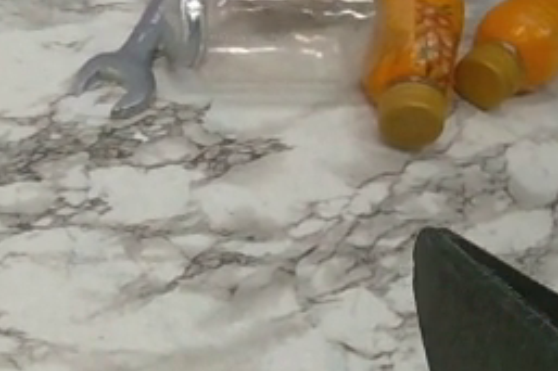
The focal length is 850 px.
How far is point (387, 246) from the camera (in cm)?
47.7
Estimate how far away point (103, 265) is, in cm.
43.3
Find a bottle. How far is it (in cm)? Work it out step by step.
Location: (550, 20)
Opposite edges: (498, 4), (557, 74)
Size in the image = √((557 − 498)² + (74 − 4)²) = 92 px
Real size ≈ 6.1 cm
Depth = focal length × real size ÷ size in the image = 850 × 6.1 ÷ 92 = 56.4 cm
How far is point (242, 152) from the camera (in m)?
0.506
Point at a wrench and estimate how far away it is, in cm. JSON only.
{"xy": [127, 68], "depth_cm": 53.0}
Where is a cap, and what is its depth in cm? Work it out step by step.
Location: (487, 79)
Opposite edges: (465, 98), (513, 51)
Size in the image = √((513 − 465)² + (98 − 51)²) = 67 px
Real size ≈ 4.3 cm
Depth = focal length × real size ÷ size in the image = 850 × 4.3 ÷ 67 = 54.6 cm
